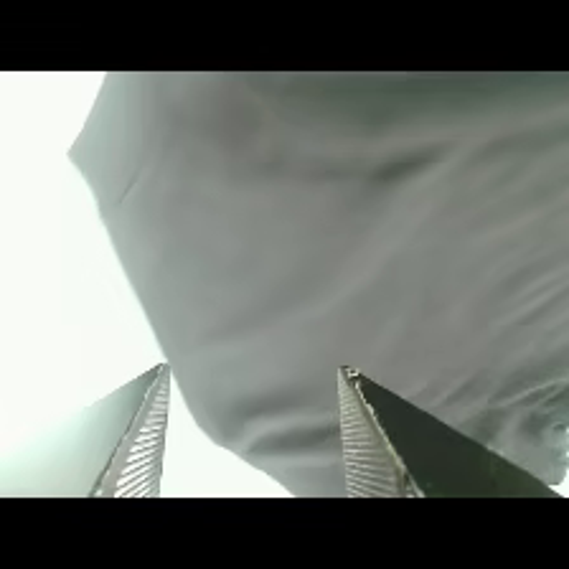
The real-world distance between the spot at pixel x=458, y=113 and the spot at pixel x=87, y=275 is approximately 0.161 metres.
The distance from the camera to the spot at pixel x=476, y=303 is 0.305 metres.
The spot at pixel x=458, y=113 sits 0.234 metres from the camera.
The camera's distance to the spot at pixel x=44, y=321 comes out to 0.265 metres.
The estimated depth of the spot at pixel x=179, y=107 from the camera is 0.214 metres.
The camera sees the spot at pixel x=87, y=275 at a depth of 0.253 metres.
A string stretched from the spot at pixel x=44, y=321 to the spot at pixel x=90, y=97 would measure 0.104 metres.
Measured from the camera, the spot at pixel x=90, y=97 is 0.206 metres away.
